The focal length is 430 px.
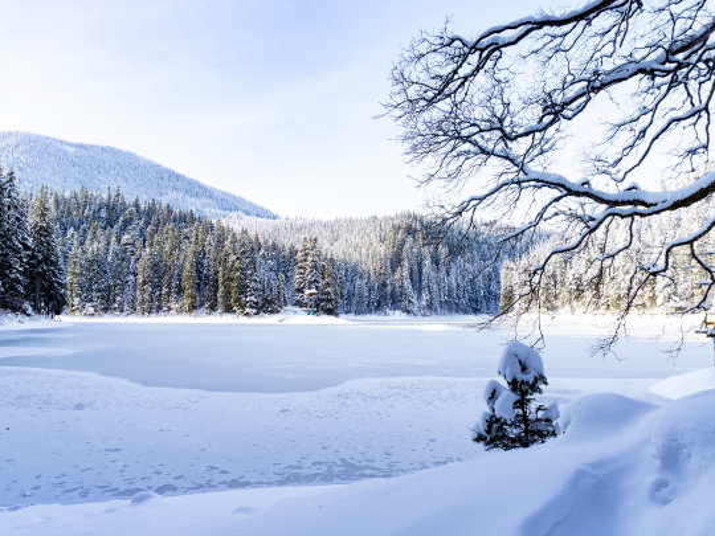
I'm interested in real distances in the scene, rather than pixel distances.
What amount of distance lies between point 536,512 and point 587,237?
3.93 m

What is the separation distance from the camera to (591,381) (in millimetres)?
14154

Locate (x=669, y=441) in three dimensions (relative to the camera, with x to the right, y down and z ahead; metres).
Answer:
(1.68, 0.94, 2.38)

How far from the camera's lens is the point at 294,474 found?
6295mm

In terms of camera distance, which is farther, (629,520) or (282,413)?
(282,413)

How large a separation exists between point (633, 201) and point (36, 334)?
3982cm

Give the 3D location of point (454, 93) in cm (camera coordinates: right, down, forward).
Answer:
(114, -206, 508)

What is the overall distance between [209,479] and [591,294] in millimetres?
6198

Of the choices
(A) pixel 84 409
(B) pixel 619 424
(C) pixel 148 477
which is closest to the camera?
(B) pixel 619 424

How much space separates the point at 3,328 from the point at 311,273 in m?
38.3

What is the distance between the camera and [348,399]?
37.5ft

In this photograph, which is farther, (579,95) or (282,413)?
(282,413)

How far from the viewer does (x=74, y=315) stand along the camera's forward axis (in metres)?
70.9

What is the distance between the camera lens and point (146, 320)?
65.3 m

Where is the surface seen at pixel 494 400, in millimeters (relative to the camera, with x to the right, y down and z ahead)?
(1760, 1710, 5589)

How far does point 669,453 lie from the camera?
7.70 feet

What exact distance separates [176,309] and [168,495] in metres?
69.8

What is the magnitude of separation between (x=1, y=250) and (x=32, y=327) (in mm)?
7964

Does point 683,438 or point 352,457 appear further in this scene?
point 352,457

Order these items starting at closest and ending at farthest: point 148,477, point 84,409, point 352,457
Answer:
1. point 148,477
2. point 352,457
3. point 84,409

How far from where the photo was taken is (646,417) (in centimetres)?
298

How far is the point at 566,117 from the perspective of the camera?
16.3ft

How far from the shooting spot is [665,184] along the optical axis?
21.8 ft
